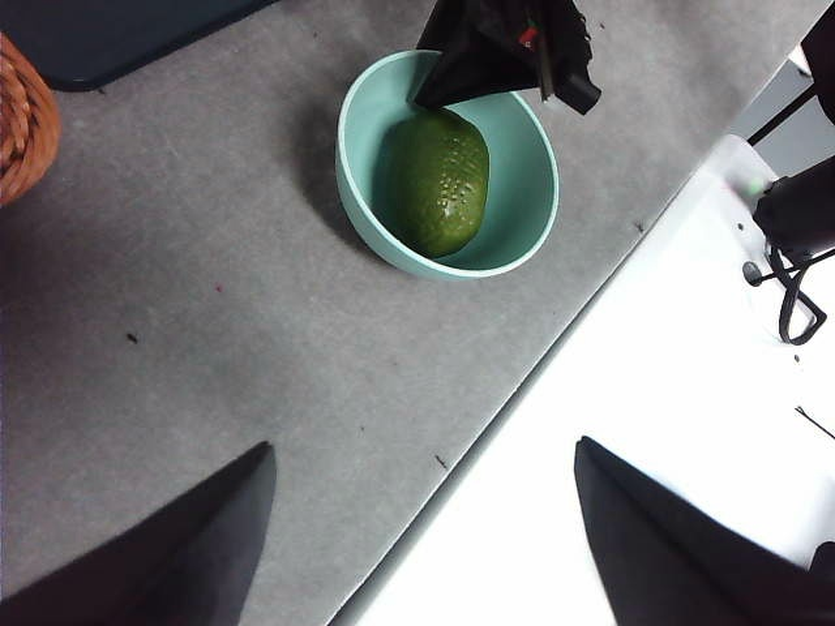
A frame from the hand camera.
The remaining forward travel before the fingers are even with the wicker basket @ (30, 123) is 11.6 centimeters.
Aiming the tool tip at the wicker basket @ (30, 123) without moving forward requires 14.2 centimeters to the left and 6.1 centimeters up.
